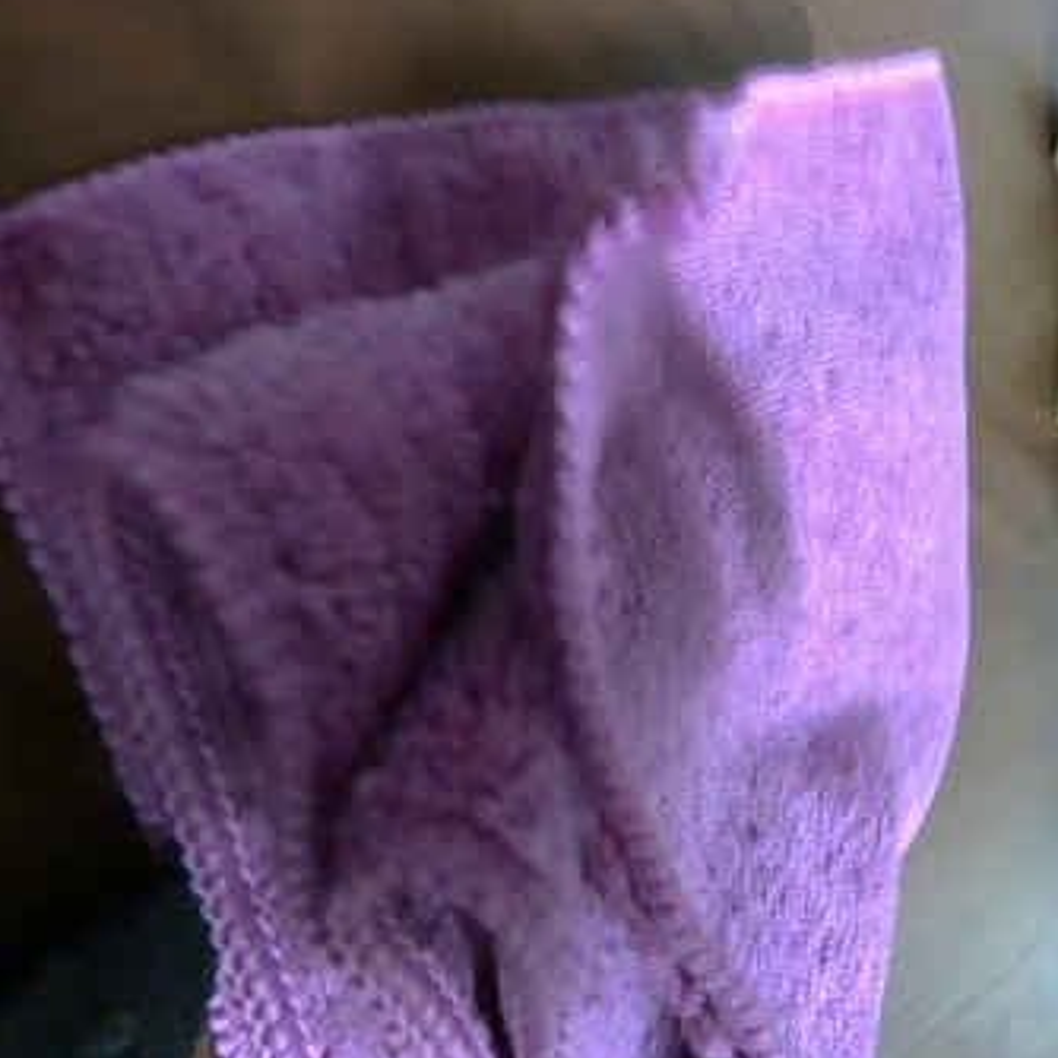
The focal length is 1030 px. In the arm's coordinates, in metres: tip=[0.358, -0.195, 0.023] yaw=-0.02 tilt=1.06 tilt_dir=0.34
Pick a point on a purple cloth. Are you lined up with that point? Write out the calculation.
Purple cloth: at (470, 391)
Where the gripper would land if lowered vertically: (652, 917)
Offset right in the picture ~ -0.006 m
Offset up in the picture ~ 0.048 m
Picture right, in the arm's axes = (cos(yaw), sin(yaw)) = (cos(-0.02), sin(-0.02)) = (1.000, -0.020)
Picture up, in the arm's axes = (-sin(yaw), cos(yaw)) = (0.020, 1.000)
Move = offset right * picture right + offset up * picture up = -0.006 * (1.000, -0.020) + 0.048 * (0.020, 1.000) = (-0.005, 0.048) m
New position = tip + move = (0.358, -0.195) + (-0.005, 0.048) = (0.353, -0.147) m
Length of the move = sqrt((-0.005)**2 + 0.048**2) = 0.048 m
Lined up (within 0.02 m)? 0.048 >= 0.02, so no
